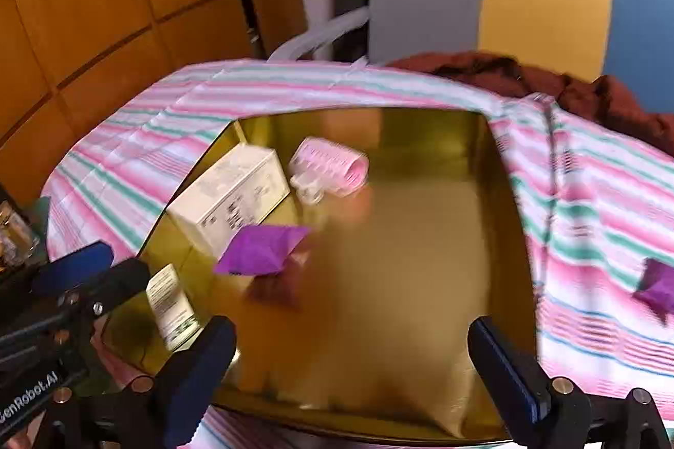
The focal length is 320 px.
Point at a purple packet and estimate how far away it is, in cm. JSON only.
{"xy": [262, 252], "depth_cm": 21.4}
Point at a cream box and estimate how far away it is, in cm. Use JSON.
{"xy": [229, 195], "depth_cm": 23.8}
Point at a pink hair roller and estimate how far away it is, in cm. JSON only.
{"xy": [331, 169], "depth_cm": 27.4}
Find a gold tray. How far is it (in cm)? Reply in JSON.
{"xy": [502, 199], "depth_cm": 22.3}
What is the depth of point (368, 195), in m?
0.29
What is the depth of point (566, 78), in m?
0.62
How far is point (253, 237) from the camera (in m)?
0.23
